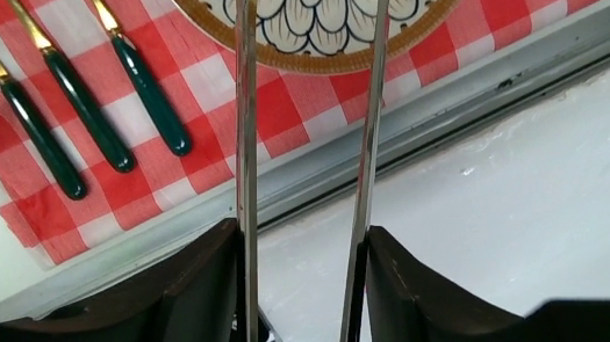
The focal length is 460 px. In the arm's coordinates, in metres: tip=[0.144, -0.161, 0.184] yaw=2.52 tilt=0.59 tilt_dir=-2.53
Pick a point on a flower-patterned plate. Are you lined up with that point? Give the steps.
Flower-patterned plate: pixel (315, 13)
Going straight down, the gripper lands at: (257, 126)
Gap right in the picture ≈ 0.038 m
Gap up in the picture ≈ 0.070 m
Picture right, in the arm's axes = (cos(yaw), sin(yaw)) = (cos(2.52), sin(2.52)) = (-0.813, 0.582)
Picture up, in the arm's axes = (-sin(yaw), cos(yaw)) = (-0.582, -0.813)
Move = gap right × picture right + gap up × picture up = 0.038 × (-0.813, 0.582) + 0.070 × (-0.582, -0.813) = (-0.072, -0.035) m
Target = tip + move = (0.144, -0.161) + (-0.072, -0.035) = (0.072, -0.196) m
Distance to move = √((-0.072)² + (-0.035)²) = 0.080 m
Lined up (within 0.02 m)? 0.080 ≥ 0.02, so no
